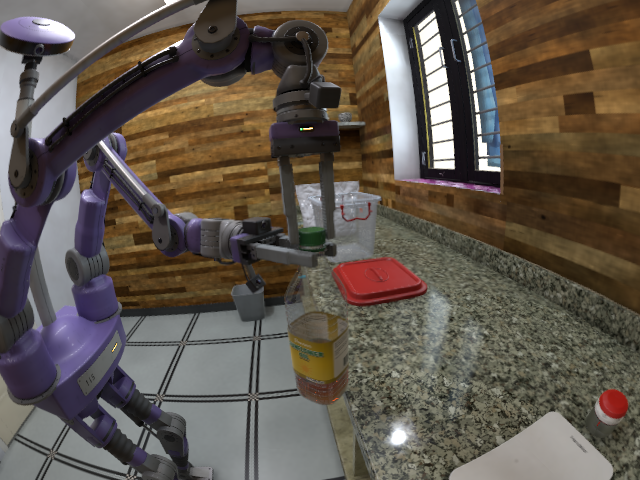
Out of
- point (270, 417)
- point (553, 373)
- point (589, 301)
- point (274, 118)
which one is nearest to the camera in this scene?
point (553, 373)

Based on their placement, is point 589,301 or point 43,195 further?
point 589,301

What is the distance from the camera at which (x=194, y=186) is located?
80.29 inches

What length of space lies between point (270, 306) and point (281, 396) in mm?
1128

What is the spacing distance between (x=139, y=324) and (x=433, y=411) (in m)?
2.63

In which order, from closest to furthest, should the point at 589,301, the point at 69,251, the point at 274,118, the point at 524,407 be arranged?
1. the point at 524,407
2. the point at 589,301
3. the point at 69,251
4. the point at 274,118

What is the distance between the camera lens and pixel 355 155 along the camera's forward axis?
7.199 ft

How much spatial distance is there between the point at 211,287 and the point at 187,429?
4.537ft

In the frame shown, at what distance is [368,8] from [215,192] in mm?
1889

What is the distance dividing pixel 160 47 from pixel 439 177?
2513 mm

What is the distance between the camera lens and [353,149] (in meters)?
2.18

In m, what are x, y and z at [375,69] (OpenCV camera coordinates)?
(0.385, -1.183, 1.576)

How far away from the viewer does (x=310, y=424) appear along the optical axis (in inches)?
44.52

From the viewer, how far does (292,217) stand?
0.33 meters

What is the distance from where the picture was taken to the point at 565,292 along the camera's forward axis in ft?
1.66

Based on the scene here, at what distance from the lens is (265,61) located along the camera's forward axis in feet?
0.87

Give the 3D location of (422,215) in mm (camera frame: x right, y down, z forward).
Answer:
(541, -129, 1342)

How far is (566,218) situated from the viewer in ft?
1.66

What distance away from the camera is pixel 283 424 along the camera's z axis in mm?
1135

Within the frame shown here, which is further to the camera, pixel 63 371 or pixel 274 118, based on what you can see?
pixel 274 118

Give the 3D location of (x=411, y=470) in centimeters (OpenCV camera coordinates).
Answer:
(12.1, 30.5, 24.7)

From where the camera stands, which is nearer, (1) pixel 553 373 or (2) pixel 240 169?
(1) pixel 553 373

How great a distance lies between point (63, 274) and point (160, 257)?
0.96 m
